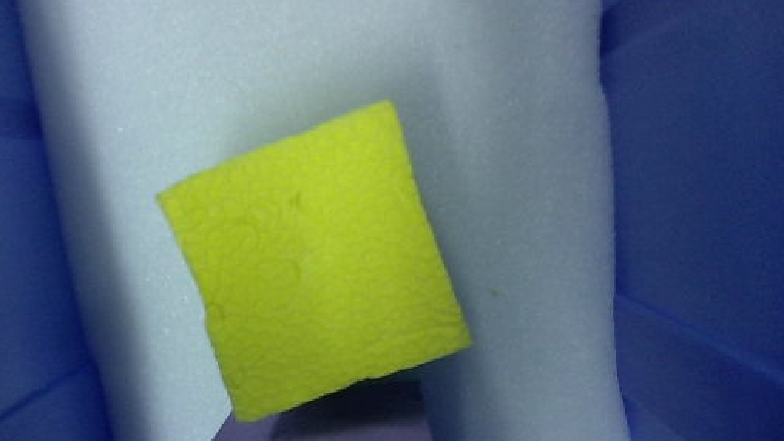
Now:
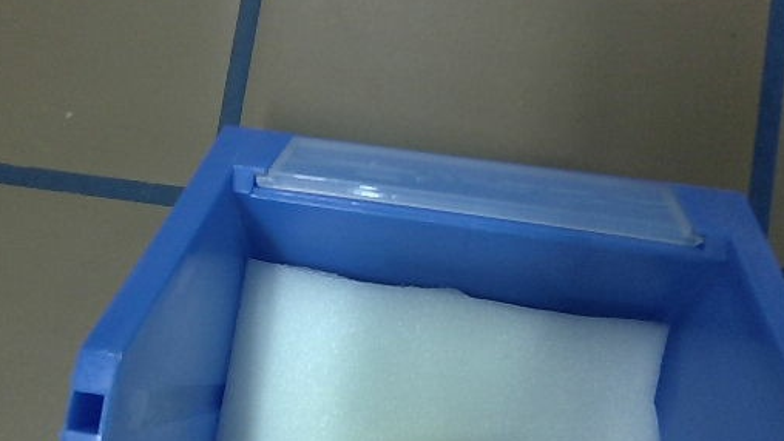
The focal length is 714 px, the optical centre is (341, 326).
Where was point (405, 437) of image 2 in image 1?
[279, 93]
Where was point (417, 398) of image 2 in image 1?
[279, 37]
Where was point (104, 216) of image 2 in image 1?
out of view
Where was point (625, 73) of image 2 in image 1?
out of view
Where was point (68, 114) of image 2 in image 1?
out of view
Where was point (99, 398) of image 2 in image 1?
out of view
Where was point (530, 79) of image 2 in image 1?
out of view
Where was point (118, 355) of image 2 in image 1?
out of view
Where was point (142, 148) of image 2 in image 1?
out of view
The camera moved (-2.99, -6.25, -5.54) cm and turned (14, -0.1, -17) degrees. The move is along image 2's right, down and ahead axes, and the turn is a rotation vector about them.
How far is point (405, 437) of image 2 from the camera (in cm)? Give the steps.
Match in image 1: (279, 93)
Lens distortion: small
Corrected for the turn = (279, 93) rotated by (-14, 0.1, 17) degrees = (326, 266)
Disparity in y = 266 - 437 = -171 px
Pixels from centre = 266 - 326 = -60 px
Depth = (focal length · move down - pixels from centre · move ahead) / disparity = (714 · (-6.25) - (-60) · (-5.54)) / (-171) = (-4462.5 - 332.4) / (-171) = -4794.9 / (-171) = 28.0 cm
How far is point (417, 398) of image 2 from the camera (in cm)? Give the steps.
Match in image 1: (279, 37)
Lens distortion: small
Corrected for the turn = (279, 37) rotated by (-14, 0.1, 17) degrees = (341, 218)
Disparity in y = 218 - 398 = -180 px
Pixels from centre = 218 - 326 = -108 px
Depth = (focal length · move down - pixels from centre · move ahead) / disparity = (714 · (-6.25) - (-108) · (-5.54)) / (-180) = (-4462.5 - 598.32) / (-180) = -5060.82 / (-180) = 28.1 cm
